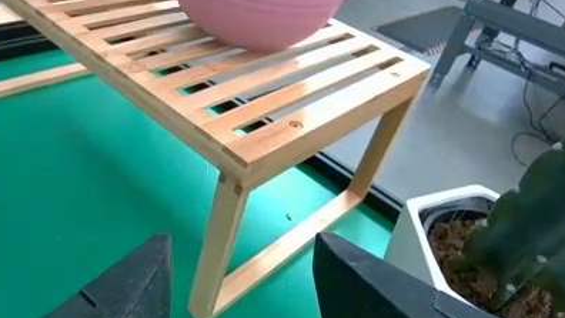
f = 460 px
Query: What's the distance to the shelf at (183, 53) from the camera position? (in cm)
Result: 36.4 cm.
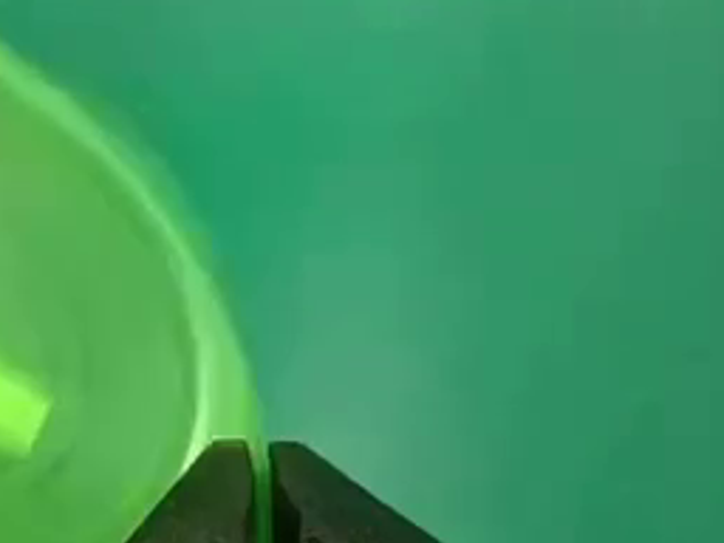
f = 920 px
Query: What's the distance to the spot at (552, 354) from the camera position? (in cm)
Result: 29.1 cm.
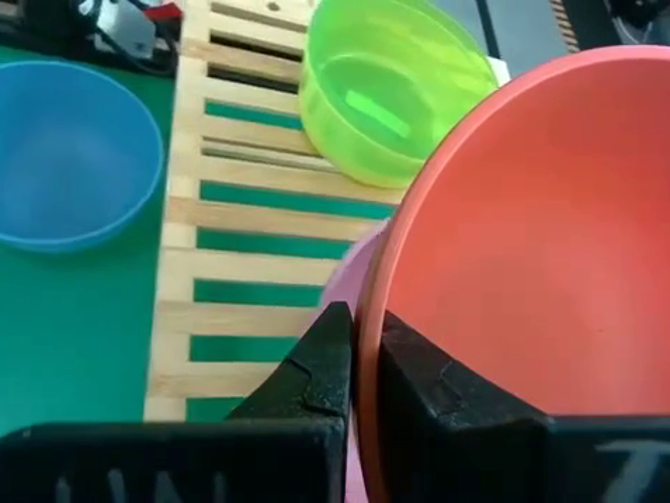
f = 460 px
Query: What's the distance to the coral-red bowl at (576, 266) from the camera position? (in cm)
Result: 14.6 cm.
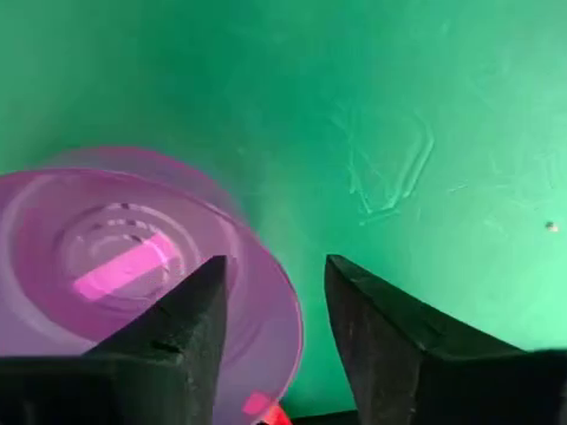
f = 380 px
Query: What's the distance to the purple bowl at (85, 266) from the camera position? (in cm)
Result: 12.9 cm.
